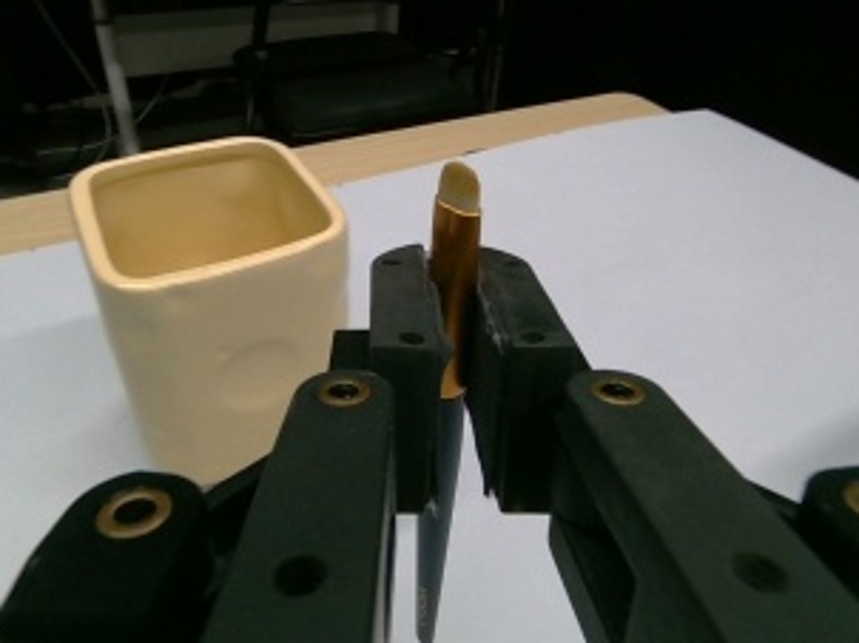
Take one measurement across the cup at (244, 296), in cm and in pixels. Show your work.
Physical size: about 8.0 cm
Opposite edges: (108, 338), (347, 265)
Size in pixels = sqrt((347 - 108)^2 + (338 - 265)^2) = 250 px
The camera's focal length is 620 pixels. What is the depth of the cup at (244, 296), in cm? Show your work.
Distance = focal length * physical size / size in pixels = 620 * 8.0 / 250 = 19.8 cm
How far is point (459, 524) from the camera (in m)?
0.248
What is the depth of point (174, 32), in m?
1.517
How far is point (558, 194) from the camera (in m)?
0.452
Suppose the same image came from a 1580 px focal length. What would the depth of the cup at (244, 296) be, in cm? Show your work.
Distance = focal length * physical size / size in pixels = 1580 * 8.0 / 250 = 50.6 cm
